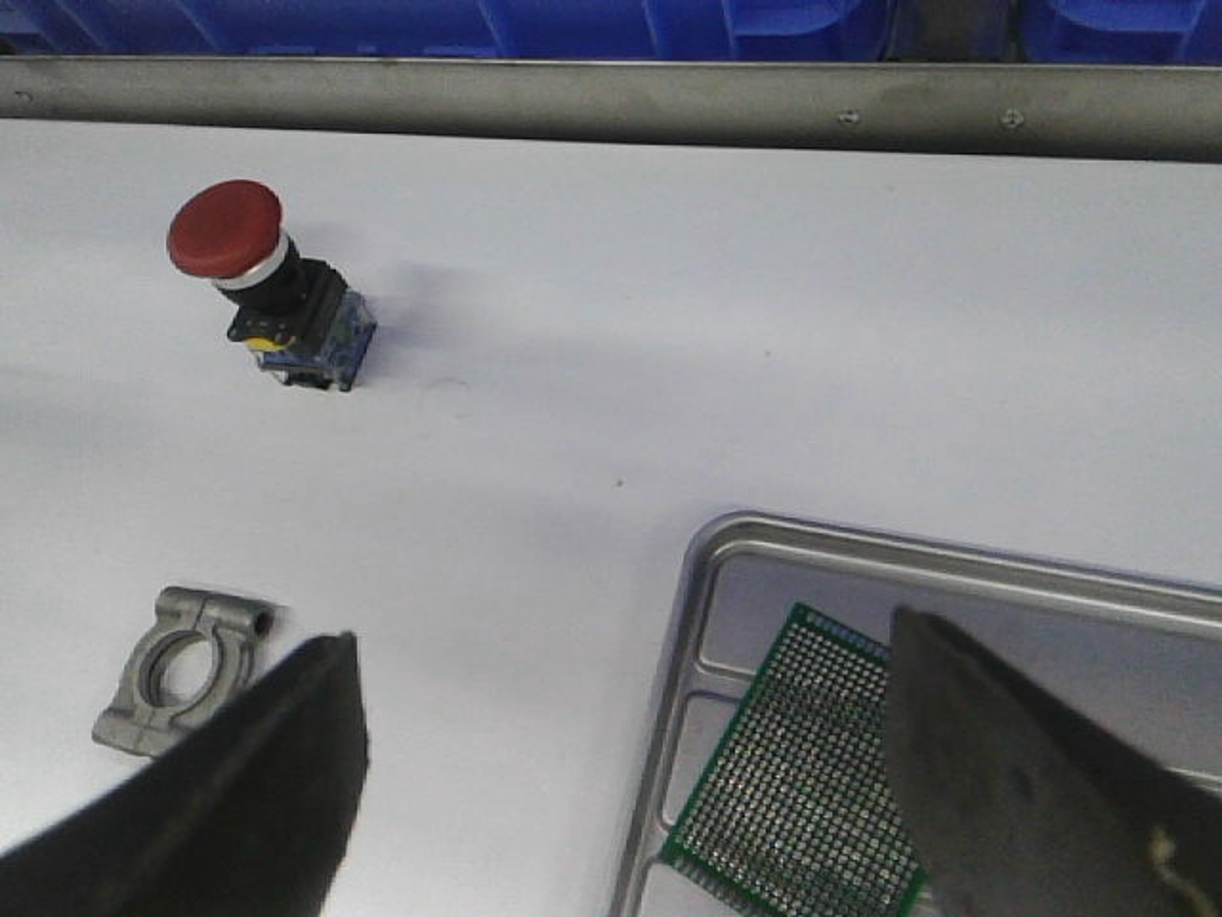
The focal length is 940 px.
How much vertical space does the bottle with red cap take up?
~7.6 centimetres
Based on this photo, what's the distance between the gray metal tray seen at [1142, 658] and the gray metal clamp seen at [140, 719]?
~28.9 centimetres
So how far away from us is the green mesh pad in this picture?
~25.0 centimetres
